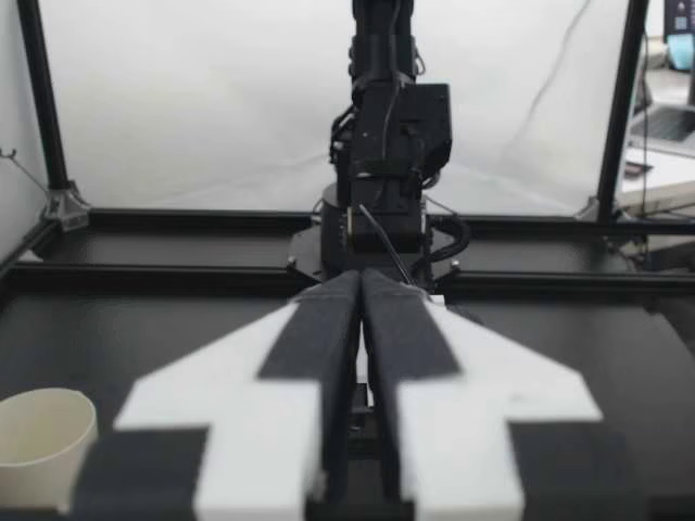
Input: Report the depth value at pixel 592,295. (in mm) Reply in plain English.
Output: It's about 703mm away.
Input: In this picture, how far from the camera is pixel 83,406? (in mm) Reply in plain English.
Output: Somewhere near 449mm.
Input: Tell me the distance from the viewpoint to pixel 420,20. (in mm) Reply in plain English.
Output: 788mm, roughly.
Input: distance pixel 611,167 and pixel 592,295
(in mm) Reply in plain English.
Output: I get 211mm.
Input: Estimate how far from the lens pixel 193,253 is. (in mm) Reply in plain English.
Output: 739mm or so.
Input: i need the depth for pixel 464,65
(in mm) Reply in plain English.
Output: I'd estimate 814mm.
